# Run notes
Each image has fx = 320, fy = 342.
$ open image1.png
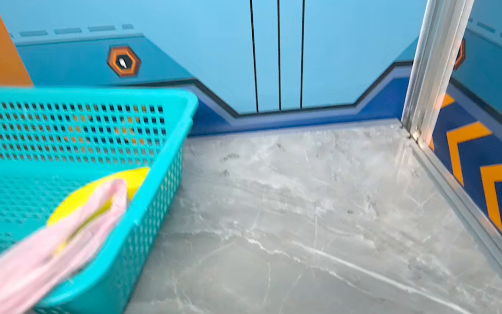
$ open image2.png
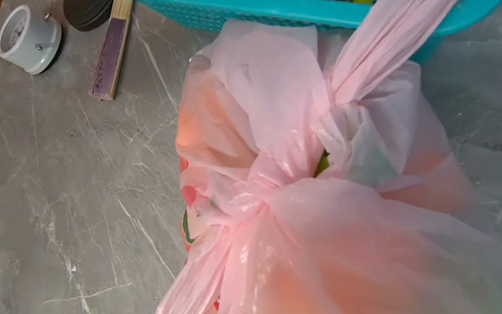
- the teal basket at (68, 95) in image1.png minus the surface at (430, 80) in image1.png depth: -0.068 metres.
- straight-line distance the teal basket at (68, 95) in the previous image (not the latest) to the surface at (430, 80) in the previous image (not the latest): 0.510 metres.
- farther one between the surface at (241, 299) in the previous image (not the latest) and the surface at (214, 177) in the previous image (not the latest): The surface at (214, 177) in the previous image (not the latest).
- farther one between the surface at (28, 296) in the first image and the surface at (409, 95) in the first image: The surface at (409, 95) in the first image.
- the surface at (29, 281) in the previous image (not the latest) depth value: 0.190 metres.
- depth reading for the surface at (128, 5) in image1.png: 0.436 metres.
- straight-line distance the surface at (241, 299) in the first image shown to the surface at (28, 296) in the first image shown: 0.168 metres.
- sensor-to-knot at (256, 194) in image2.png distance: 0.138 metres.
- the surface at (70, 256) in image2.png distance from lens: 0.391 metres.
